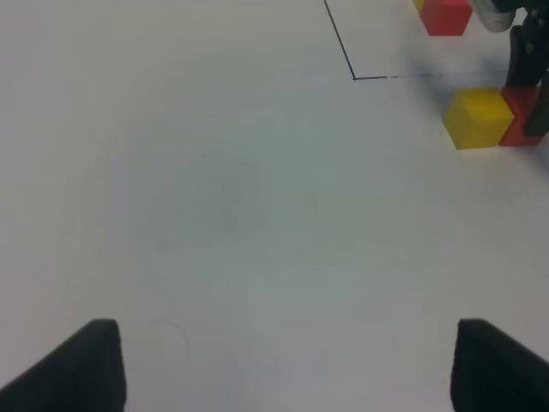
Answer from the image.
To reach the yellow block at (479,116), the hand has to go right.
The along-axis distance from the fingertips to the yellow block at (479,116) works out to 13.9 in.
